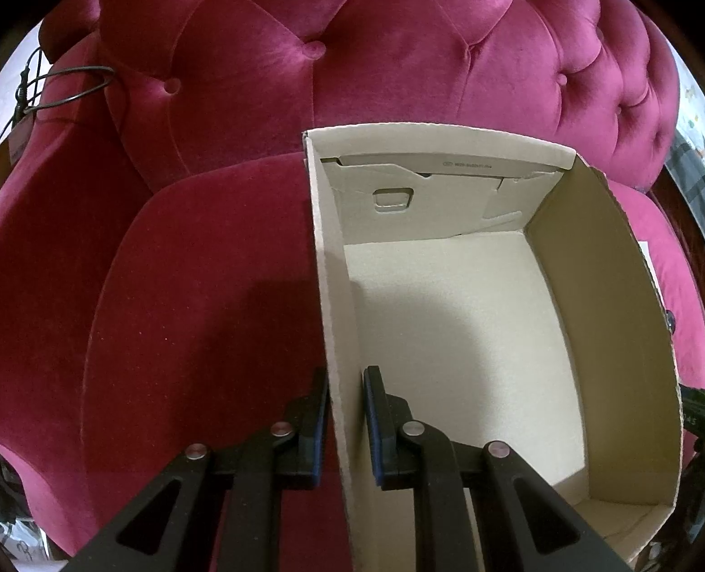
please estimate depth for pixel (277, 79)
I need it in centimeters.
About 24.6 centimeters from the camera.
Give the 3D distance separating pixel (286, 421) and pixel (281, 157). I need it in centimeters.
Close to 32.9 centimeters.
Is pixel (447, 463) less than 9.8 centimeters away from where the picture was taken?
Yes.
